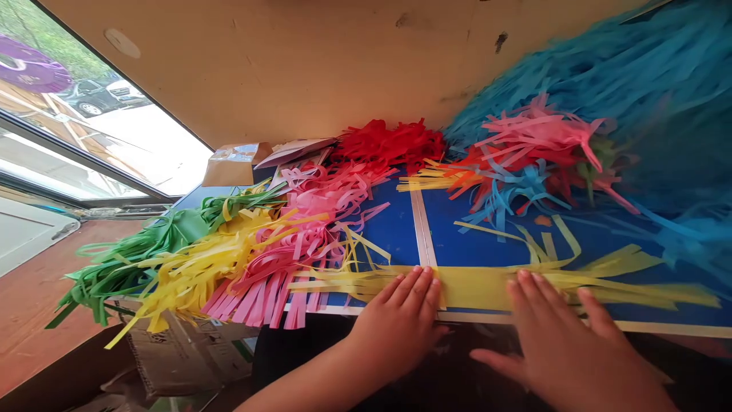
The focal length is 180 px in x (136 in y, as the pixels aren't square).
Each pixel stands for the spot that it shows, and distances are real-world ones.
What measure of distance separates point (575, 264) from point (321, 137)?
26.83 inches

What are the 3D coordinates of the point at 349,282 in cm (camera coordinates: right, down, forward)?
(-2.7, 13.3, 23.4)

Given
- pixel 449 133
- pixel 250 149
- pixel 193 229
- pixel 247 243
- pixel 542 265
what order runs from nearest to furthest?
1. pixel 542 265
2. pixel 247 243
3. pixel 193 229
4. pixel 449 133
5. pixel 250 149

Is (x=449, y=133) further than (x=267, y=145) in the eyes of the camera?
No

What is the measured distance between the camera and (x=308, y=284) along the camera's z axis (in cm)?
25.3

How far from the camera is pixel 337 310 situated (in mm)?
226

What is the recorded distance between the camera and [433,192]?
0.36 meters

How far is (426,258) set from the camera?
0.859 feet

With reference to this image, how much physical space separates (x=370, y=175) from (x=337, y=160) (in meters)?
0.15

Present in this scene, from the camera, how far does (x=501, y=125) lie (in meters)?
0.32

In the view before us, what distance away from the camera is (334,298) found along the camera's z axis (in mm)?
240

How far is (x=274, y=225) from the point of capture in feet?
1.00

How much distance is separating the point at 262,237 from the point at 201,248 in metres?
0.14

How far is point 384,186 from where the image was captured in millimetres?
398

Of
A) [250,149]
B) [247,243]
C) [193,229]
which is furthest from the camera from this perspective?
[250,149]

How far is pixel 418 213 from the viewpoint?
325mm

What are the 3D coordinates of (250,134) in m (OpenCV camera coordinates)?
(-0.412, -0.326, 0.619)

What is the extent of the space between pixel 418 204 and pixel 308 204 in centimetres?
20.8

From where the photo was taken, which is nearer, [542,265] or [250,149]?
[542,265]

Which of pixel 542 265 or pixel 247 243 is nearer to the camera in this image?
pixel 542 265

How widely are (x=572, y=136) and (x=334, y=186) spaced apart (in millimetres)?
377

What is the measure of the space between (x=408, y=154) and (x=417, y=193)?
5.85 inches

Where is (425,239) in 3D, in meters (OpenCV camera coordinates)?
(0.086, 0.070, 0.285)
